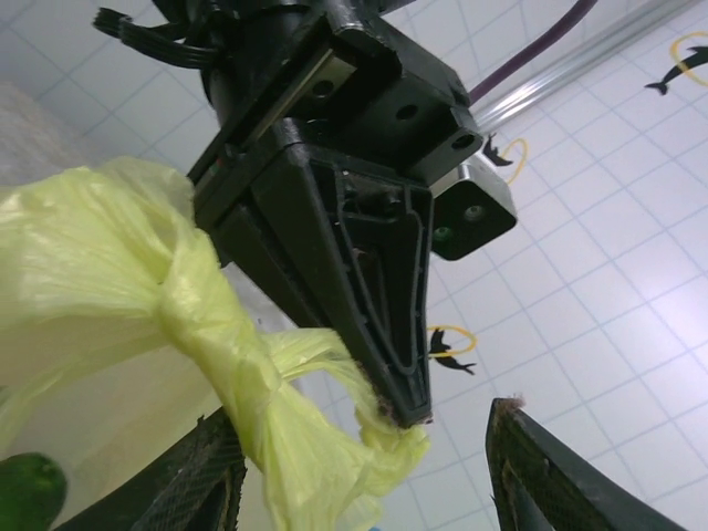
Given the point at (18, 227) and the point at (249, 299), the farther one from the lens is the point at (249, 299).
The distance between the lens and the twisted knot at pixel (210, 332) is 3.3 inches.
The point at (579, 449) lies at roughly 21.2 inches from the camera.
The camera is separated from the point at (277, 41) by 5.3 inches.
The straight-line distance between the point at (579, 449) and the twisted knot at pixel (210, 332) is 23.2 inches.
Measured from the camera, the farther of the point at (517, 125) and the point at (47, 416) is the point at (517, 125).
